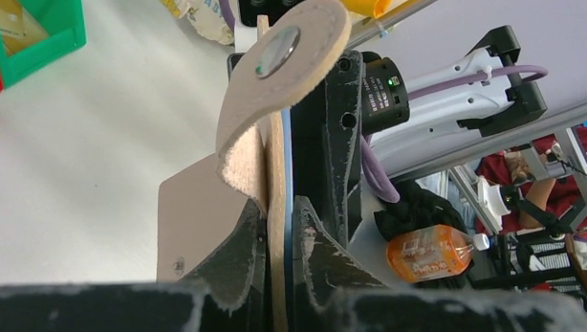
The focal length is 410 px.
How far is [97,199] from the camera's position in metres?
0.473

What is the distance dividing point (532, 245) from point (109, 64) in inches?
185.51

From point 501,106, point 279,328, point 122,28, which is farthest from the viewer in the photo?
point 122,28

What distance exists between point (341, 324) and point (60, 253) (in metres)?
0.468

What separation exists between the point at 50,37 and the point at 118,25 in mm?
145

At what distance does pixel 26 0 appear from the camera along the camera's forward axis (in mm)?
469

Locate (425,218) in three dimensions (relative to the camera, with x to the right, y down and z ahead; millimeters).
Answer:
(298, 118, 944)

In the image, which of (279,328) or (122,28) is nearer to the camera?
(279,328)

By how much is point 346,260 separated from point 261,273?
0.059ft

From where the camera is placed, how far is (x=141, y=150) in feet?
1.763

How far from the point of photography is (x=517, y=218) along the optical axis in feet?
5.492

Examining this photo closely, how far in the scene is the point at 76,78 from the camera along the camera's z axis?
49.9 cm

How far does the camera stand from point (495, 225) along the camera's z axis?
152.3 cm

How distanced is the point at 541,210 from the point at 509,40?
4.121ft

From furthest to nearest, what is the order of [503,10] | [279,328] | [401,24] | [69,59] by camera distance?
[401,24], [503,10], [69,59], [279,328]

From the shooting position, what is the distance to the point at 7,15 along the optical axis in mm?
454

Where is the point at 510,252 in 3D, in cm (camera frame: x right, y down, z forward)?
(218.1, 86.5, 422.2)

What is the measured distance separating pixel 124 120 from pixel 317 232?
491mm

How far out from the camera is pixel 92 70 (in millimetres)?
521

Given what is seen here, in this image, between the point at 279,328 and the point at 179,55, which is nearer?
the point at 279,328

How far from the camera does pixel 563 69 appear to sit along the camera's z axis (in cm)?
77.2

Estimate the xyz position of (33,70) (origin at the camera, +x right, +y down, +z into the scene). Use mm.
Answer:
(-283, -104, 439)

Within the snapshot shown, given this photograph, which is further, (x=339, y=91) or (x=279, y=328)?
(x=339, y=91)
